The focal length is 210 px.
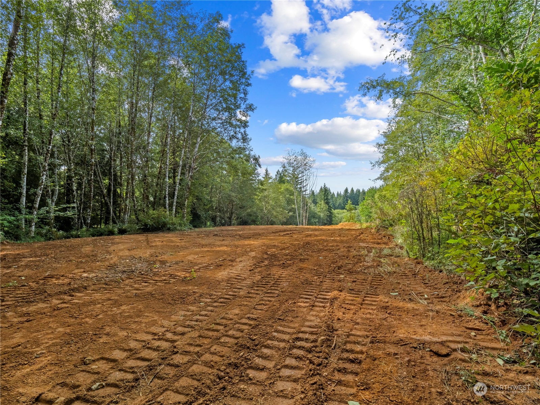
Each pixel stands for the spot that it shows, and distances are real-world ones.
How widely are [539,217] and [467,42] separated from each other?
6.70 metres

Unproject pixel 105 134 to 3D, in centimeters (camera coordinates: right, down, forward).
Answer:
(-1062, -436, 1364)

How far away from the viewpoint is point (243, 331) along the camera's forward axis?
2176mm

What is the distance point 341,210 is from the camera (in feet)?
234

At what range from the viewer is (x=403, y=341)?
1979mm

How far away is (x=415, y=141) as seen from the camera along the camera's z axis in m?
12.5

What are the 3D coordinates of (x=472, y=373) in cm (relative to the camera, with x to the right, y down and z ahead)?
(150, 127, 157)

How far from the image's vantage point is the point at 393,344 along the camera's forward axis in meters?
1.94

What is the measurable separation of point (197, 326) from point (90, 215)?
11295mm

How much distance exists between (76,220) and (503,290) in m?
15.0

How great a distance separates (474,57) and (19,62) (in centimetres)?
1558

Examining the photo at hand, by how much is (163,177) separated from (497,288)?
1760 cm

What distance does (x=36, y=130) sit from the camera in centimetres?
861

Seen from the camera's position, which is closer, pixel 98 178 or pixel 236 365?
pixel 236 365

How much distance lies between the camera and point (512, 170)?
2.00 metres

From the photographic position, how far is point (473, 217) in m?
2.24

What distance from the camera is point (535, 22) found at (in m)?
4.75

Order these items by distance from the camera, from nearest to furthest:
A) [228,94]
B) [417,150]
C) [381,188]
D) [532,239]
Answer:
[532,239] < [417,150] < [228,94] < [381,188]

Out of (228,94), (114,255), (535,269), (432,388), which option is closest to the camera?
(432,388)

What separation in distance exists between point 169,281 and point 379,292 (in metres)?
3.32

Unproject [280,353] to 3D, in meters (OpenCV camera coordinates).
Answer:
(0.10, 1.33, 1.87)

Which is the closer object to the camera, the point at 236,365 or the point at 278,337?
the point at 236,365

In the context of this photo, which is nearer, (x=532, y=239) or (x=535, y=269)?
(x=535, y=269)
